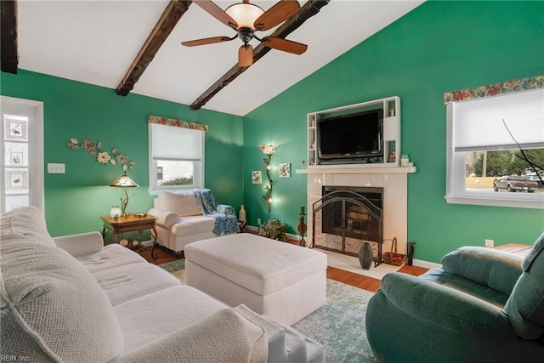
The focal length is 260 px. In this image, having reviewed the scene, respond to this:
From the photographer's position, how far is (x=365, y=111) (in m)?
3.65

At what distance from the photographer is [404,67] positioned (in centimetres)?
335

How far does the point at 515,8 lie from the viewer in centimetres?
260

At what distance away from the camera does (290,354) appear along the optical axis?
1.17m

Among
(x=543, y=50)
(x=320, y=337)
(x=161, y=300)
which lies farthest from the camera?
(x=543, y=50)

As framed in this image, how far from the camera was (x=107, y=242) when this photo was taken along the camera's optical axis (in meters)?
3.89

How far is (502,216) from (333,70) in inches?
115

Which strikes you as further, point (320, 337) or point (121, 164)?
point (121, 164)

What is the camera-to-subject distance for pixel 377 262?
3336 millimetres

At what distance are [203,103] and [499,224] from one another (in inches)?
179

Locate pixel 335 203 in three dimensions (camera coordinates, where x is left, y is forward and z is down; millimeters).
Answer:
(-983, 3969, 343)

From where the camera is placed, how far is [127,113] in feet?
13.4

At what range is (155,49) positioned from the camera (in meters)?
3.04

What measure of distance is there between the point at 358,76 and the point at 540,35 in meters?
1.87

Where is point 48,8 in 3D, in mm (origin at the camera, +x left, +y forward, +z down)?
(2156, 2461, -1661)

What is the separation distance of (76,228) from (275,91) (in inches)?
153

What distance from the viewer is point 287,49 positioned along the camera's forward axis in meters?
2.43

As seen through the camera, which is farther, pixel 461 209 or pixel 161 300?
pixel 461 209

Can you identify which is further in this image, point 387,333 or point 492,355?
point 387,333

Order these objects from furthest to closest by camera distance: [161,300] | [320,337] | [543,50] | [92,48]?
[92,48] → [543,50] → [320,337] → [161,300]

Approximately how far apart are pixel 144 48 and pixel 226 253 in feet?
8.66

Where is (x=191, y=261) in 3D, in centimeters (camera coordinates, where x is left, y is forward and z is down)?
(76, 242, 76)

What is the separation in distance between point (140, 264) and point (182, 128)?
10.9 feet
